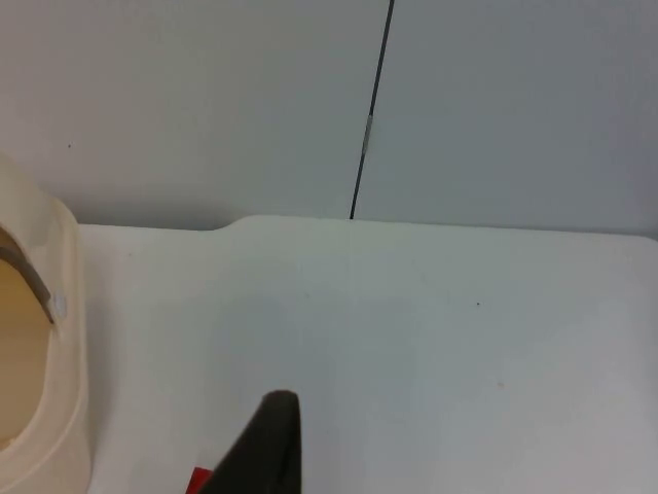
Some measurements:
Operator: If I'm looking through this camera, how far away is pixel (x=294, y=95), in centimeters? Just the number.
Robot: 57.9
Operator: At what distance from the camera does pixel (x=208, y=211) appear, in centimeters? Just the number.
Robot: 70.2
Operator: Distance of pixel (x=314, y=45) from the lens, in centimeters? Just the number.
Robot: 53.8
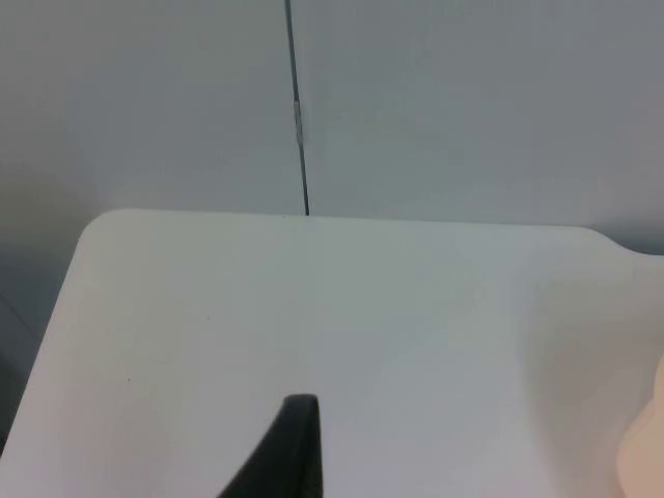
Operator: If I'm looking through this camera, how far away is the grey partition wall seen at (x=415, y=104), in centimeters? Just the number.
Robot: 49.4
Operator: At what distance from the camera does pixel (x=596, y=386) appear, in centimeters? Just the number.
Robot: 51.8
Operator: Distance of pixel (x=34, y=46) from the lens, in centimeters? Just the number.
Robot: 46.8
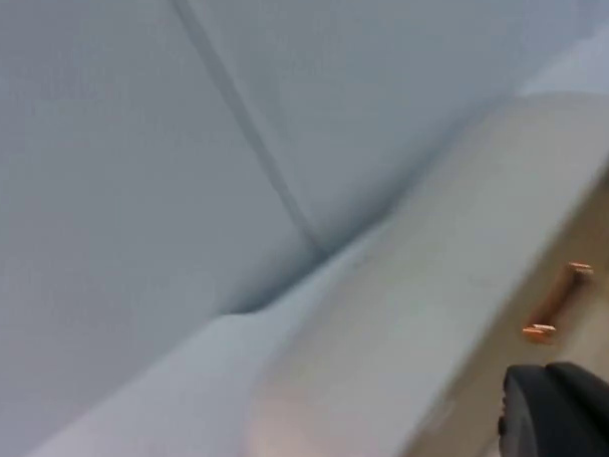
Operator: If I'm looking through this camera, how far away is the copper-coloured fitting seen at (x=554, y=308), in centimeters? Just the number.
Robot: 53.3
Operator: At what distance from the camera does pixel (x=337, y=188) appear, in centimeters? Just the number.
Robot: 62.9
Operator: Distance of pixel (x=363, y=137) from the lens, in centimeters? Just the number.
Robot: 60.2
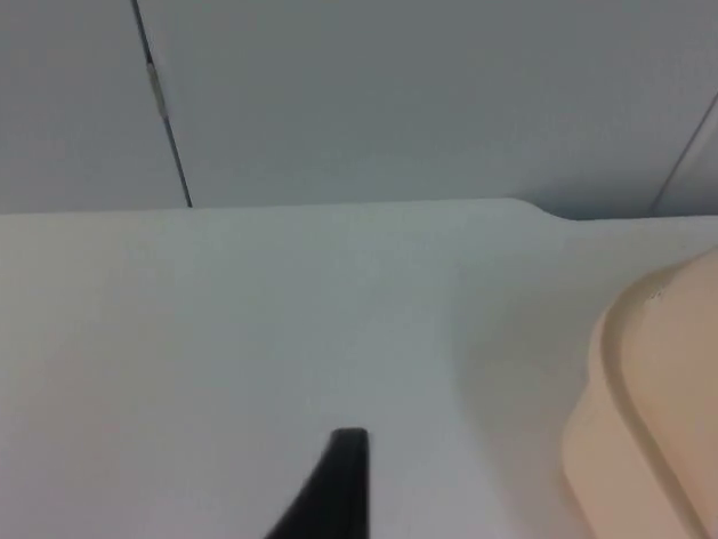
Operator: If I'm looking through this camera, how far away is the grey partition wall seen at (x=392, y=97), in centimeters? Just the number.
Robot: 49.0
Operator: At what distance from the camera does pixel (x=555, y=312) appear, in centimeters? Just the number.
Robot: 52.7
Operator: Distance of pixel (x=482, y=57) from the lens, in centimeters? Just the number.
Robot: 46.8
